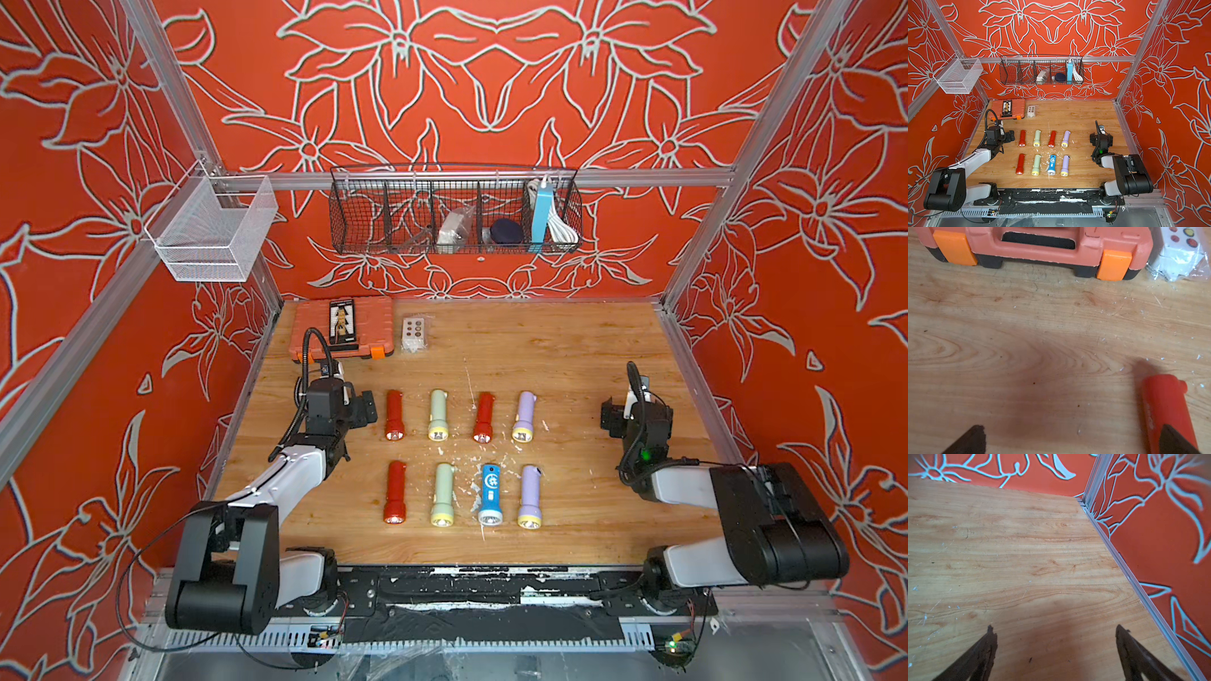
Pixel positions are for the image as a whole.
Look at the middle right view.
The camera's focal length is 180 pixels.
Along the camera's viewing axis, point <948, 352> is 199 millimeters out.
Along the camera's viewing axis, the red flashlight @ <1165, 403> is 158 millimeters out.
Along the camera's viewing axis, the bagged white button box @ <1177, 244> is 224 millimeters out.
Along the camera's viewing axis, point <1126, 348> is 209 millimeters out.
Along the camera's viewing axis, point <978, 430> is 97 millimeters out.
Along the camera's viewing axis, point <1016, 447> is 169 millimeters out.
